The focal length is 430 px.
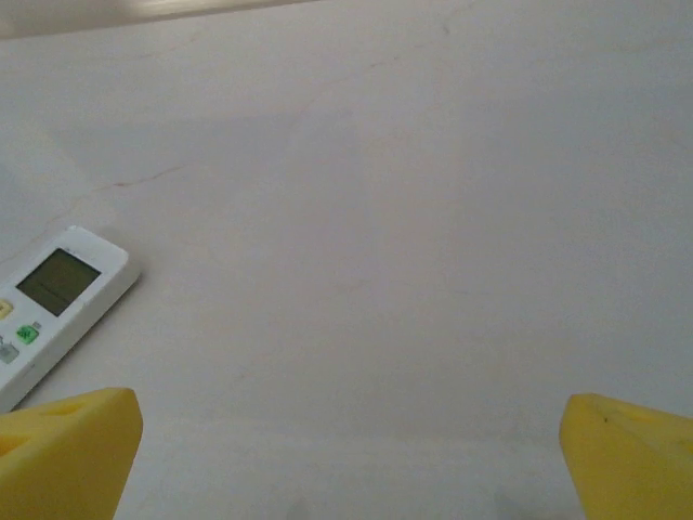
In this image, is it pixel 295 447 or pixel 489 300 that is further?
pixel 489 300

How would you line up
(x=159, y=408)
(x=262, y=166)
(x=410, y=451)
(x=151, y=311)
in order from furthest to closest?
(x=262, y=166) → (x=151, y=311) → (x=159, y=408) → (x=410, y=451)

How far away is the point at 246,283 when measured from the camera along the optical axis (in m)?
0.200

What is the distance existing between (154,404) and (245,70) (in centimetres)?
24.9

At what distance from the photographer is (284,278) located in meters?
0.198

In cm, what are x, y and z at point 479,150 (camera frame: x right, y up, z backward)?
(7.2, 5.9, -22.8)

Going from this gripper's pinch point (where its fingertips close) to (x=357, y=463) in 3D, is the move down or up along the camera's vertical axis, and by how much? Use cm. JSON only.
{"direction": "down", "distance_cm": 3.6}

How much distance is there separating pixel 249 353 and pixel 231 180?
11.2 cm

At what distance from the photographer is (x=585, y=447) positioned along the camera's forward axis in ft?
0.279

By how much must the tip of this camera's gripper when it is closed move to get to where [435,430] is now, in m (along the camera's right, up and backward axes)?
(0.031, -0.026, -0.054)

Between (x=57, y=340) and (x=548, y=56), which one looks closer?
(x=57, y=340)

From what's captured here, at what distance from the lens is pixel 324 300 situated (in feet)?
0.615

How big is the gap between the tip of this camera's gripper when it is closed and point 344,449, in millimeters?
65

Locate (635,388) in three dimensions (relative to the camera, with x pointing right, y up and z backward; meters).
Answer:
(0.101, -0.044, -0.146)

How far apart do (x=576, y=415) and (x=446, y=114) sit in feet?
0.662

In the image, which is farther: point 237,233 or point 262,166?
point 262,166

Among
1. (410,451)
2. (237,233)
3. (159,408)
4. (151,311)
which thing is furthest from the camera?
(237,233)

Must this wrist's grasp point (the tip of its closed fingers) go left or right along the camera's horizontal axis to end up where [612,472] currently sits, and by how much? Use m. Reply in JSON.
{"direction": "right", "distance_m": 0.048}

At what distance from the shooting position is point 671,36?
10.27 inches

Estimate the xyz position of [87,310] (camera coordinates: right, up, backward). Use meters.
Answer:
(-0.119, -0.023, -0.195)

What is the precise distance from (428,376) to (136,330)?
13.2 centimetres

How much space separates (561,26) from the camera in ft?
0.941

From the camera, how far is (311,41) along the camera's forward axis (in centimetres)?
32.9

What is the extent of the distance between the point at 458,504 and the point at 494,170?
15.5cm

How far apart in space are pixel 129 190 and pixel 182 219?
0.052 m

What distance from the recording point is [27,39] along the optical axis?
0.430 meters

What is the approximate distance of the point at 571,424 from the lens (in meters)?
0.090
